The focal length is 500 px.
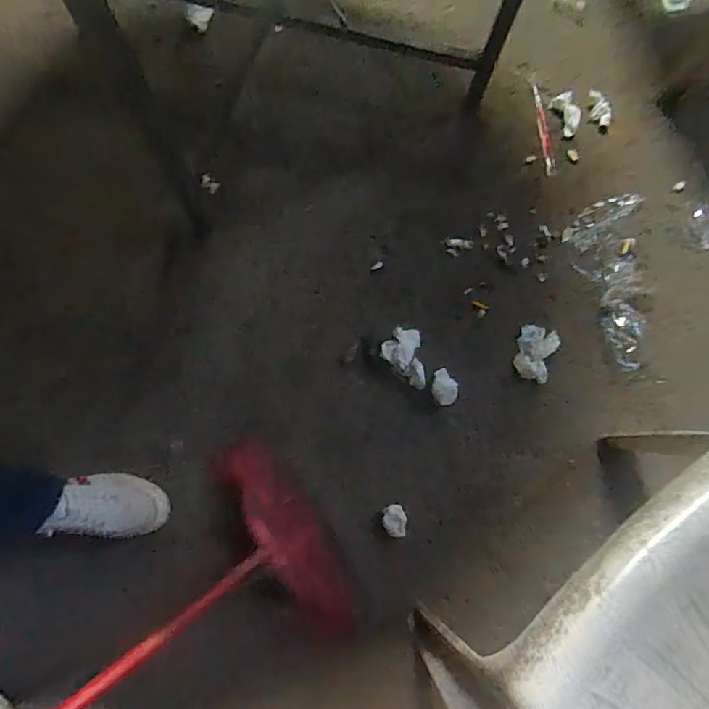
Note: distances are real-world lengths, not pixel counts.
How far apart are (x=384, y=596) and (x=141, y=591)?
45.7 cm

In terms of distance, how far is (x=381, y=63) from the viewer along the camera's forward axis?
104.2cm

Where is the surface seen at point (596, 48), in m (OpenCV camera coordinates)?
(0.541, -0.685, 1.114)

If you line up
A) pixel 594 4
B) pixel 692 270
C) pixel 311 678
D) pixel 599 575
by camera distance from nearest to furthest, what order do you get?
pixel 599 575 < pixel 311 678 < pixel 692 270 < pixel 594 4

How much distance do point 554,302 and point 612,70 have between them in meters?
0.562

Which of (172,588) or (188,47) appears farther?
(188,47)

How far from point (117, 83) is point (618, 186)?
1.096 metres

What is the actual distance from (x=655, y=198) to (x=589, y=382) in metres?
0.437

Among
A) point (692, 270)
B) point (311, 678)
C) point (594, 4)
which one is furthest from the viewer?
point (594, 4)

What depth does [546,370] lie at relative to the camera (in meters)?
0.961

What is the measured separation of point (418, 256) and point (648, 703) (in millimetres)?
768

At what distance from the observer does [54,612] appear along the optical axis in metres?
0.890

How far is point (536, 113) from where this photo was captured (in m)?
1.081

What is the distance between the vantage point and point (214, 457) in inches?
37.66

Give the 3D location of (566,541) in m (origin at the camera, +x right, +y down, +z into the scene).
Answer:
(0.387, 0.341, 0.909)

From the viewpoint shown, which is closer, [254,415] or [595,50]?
[254,415]

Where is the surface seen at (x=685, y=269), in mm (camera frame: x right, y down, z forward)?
(676, -174, 1017)

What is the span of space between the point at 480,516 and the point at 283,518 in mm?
377

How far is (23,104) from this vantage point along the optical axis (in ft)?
3.644

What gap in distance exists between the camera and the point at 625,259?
1.017 meters

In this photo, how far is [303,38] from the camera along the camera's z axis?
1041 mm

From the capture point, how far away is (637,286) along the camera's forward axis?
1002 mm

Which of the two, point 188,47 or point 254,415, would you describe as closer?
point 254,415
